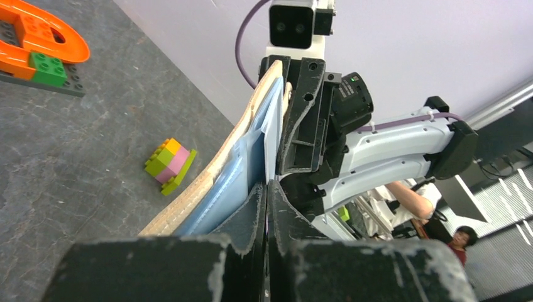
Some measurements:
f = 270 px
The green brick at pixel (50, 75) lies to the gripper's left.
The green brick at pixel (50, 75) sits 329 millimeters from the camera.
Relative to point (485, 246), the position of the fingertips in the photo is higher.
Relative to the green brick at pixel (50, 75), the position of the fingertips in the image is lower.
